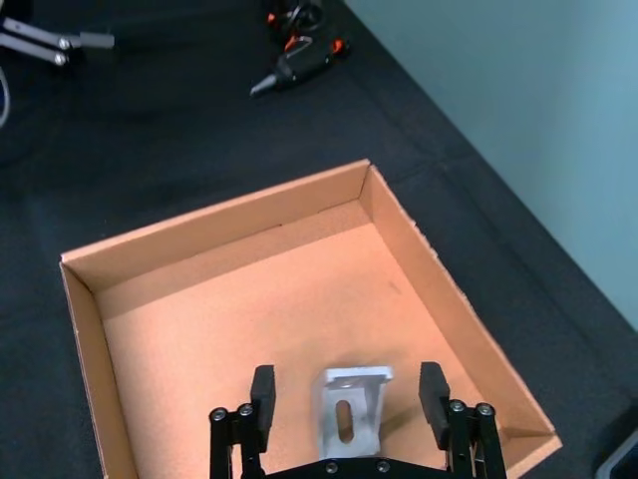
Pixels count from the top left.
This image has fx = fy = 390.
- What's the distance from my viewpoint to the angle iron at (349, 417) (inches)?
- ~8.7 in
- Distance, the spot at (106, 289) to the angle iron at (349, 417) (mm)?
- ~168 mm
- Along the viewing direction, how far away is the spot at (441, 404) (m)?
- ~0.140 m
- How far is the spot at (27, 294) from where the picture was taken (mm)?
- ~239 mm
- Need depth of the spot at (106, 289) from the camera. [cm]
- ~24.6 cm
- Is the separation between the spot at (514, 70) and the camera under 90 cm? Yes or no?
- Yes
